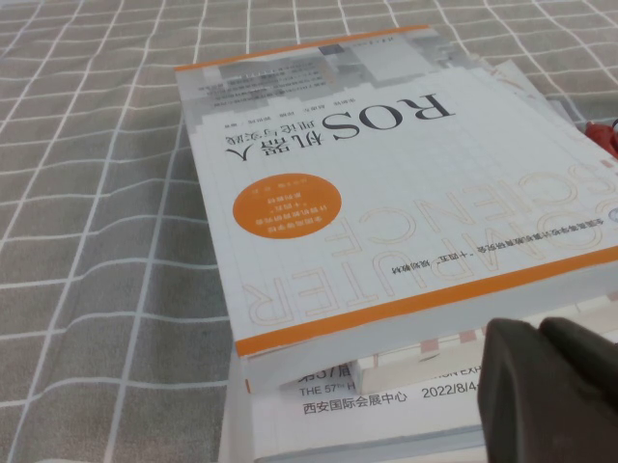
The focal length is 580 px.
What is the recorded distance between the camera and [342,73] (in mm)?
376

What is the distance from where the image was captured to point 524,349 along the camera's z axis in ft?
0.32

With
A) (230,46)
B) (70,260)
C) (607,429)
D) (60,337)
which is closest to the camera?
(607,429)

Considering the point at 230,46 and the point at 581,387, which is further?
the point at 230,46

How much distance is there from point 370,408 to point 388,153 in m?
0.13

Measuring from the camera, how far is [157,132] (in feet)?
1.44

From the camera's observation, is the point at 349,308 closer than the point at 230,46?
Yes

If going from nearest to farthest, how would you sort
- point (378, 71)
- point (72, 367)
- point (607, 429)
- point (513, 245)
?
point (607, 429), point (513, 245), point (72, 367), point (378, 71)

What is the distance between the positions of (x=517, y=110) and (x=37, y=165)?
323 millimetres

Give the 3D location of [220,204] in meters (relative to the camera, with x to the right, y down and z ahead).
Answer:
(-0.040, -0.017, 0.281)

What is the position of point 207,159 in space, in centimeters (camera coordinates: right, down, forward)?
(-5.2, -4.3, 31.3)

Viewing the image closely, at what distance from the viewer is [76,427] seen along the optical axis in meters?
0.24

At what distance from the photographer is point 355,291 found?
22.9 cm

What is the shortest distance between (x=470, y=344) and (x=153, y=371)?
0.14 meters

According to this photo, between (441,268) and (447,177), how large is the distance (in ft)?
0.21

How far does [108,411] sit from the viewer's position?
25.1 centimetres

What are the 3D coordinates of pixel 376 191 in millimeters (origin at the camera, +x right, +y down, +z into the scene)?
(35, -23, 278)

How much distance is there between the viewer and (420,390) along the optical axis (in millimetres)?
242

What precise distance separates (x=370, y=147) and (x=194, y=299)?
122 mm

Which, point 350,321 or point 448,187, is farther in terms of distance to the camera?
point 448,187

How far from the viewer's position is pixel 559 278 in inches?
9.07

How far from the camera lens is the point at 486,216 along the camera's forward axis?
258 mm

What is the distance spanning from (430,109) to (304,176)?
9.2 cm
